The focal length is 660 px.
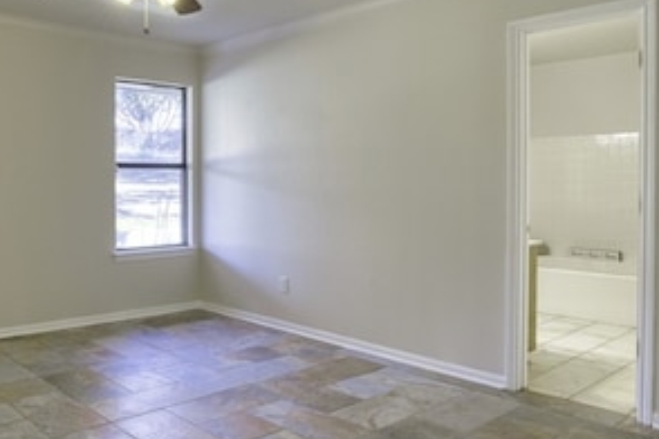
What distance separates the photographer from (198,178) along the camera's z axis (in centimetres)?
603

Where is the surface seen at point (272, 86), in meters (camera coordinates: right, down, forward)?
(-0.49, -1.09, 5.31)

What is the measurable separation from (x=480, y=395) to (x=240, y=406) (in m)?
1.37

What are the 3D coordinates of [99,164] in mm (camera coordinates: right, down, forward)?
(-1941, -460, 5315)

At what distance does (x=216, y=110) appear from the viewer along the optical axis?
5.83 meters

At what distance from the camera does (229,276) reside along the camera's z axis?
5843mm

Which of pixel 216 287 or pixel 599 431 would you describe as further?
pixel 216 287

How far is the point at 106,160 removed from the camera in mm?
5358

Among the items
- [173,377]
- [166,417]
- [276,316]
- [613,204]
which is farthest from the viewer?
[613,204]

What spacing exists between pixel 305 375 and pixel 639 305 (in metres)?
1.89

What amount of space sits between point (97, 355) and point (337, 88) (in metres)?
2.56

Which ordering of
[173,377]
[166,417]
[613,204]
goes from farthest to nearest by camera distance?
[613,204], [173,377], [166,417]

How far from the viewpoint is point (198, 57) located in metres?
5.93

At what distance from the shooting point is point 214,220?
594 cm

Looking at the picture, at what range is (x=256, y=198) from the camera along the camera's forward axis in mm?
5531

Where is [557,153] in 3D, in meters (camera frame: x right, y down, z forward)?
(2.21, -0.67, 6.90)

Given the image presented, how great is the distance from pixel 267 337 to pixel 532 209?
3376 mm

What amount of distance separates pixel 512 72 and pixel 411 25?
0.79m

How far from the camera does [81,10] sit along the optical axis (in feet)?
14.9

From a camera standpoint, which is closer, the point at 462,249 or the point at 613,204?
the point at 462,249

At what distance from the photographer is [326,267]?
198 inches

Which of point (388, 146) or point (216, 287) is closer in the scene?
point (388, 146)

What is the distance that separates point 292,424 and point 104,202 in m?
2.88
